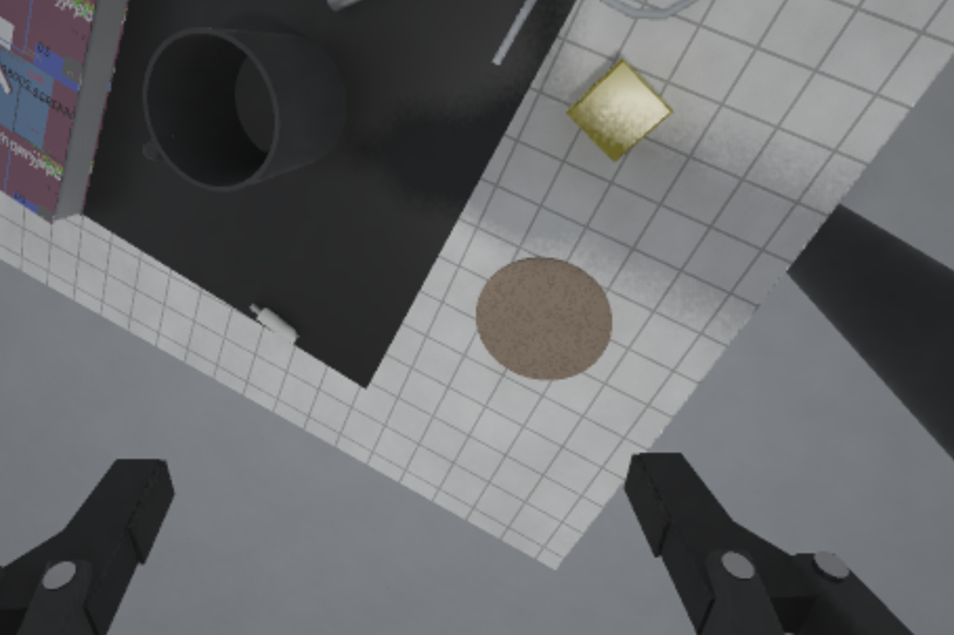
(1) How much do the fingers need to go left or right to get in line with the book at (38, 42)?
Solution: That's 262 mm to the left.
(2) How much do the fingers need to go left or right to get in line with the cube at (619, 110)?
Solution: That's 118 mm to the right.
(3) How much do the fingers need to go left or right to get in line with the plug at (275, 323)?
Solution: That's 99 mm to the left.
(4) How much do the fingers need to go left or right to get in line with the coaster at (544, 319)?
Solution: That's 101 mm to the right.
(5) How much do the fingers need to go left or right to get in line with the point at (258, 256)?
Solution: That's 112 mm to the left.
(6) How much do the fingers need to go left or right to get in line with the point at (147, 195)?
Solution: That's 207 mm to the left.
